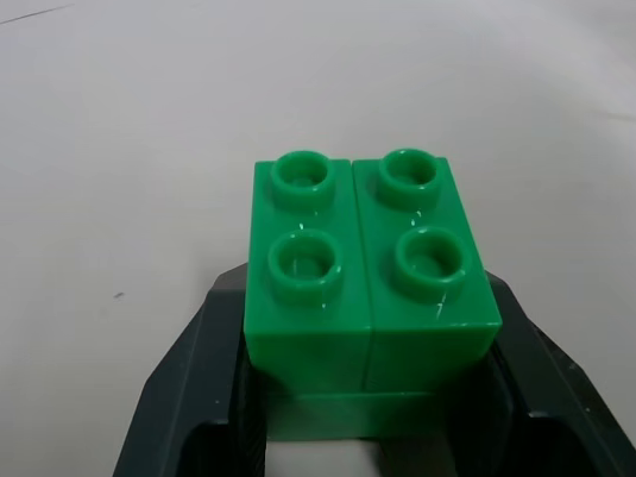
1. Estimate the real-world distance between the spot at (161,399) and the green cube @ (359,275).
Around 31 millimetres
2. Estimate the real-world distance between the spot at (373,213) and the spot at (270,476).
Around 47 millimetres
3. Estimate the real-world distance between the spot at (127,255) and the spot at (21,371).
Around 35 millimetres
4. Estimate the real-world distance between the spot at (359,331) and the spot at (293,293).
Around 10 millimetres
5. Which is nearer to the camera, would you say: the green cube @ (359,275) or the spot at (21,371)?
The green cube @ (359,275)
6. Could you estimate how much farther the spot at (127,255) is from the camera than the spot at (359,331)?
Around 57 millimetres
